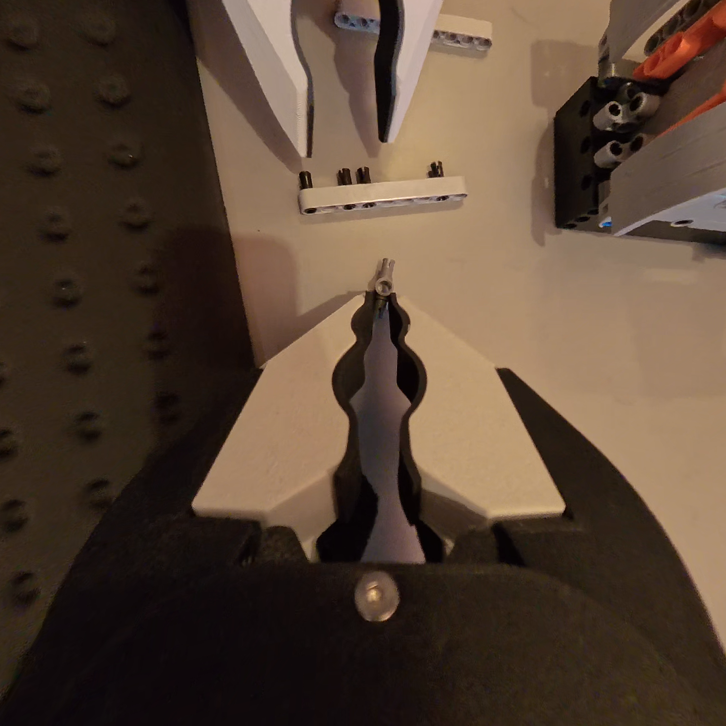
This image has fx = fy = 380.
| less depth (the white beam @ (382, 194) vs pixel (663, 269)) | The white beam @ (382, 194). |
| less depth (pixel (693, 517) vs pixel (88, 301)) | Pixel (88, 301). |
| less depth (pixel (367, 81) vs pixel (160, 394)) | Pixel (160, 394). |
